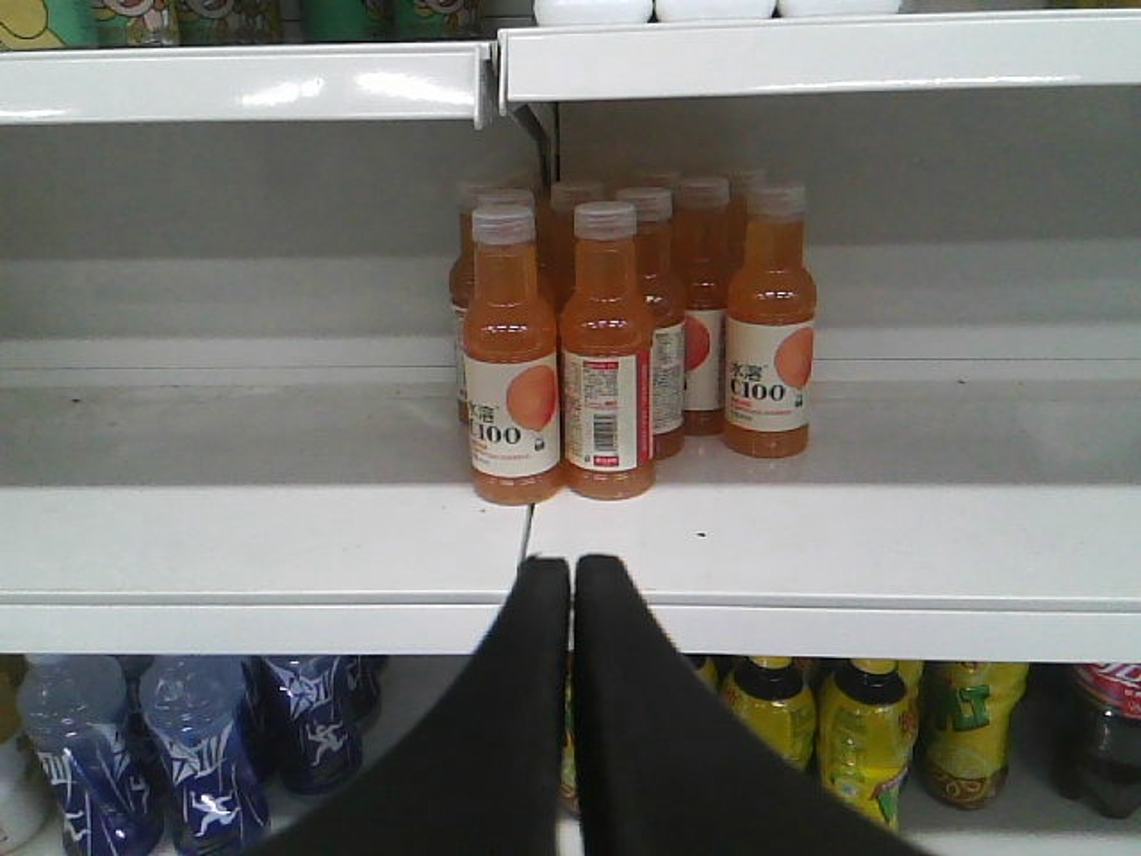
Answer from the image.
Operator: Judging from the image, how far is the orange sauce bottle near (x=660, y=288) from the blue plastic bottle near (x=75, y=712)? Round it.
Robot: distance from the orange sauce bottle near (x=660, y=288) to the blue plastic bottle near (x=75, y=712) is roughly 20 inches
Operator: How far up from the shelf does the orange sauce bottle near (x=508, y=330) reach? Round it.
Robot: As it sits, the orange sauce bottle near (x=508, y=330) is 8 inches tall.
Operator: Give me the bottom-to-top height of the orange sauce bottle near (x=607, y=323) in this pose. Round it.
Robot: The orange sauce bottle near (x=607, y=323) rises 7 inches from the shelf.
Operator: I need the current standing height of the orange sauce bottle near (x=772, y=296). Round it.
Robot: The orange sauce bottle near (x=772, y=296) stands 7 inches high.
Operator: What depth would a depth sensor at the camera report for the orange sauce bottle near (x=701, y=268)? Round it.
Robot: The camera is separated from the orange sauce bottle near (x=701, y=268) by 26 inches.
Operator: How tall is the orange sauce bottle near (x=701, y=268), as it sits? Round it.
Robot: In this pose, the height of the orange sauce bottle near (x=701, y=268) is 7 inches.
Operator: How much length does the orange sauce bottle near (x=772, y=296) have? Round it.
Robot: At its longest, the orange sauce bottle near (x=772, y=296) measures roughly 8 inches.
